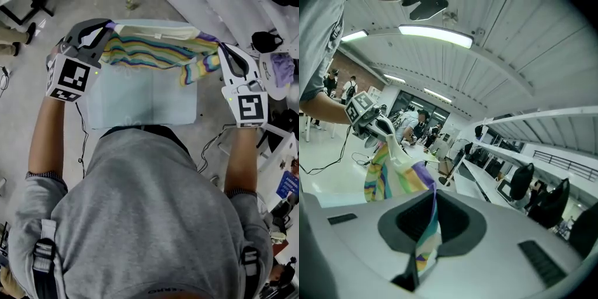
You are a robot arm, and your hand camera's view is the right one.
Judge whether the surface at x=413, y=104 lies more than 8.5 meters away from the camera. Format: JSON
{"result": false}
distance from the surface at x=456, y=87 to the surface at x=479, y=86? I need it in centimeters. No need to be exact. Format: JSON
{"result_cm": 92}
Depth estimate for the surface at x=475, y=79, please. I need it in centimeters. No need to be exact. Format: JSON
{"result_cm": 184}
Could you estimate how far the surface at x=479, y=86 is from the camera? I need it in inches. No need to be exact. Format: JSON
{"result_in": 81}
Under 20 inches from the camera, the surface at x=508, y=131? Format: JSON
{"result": false}
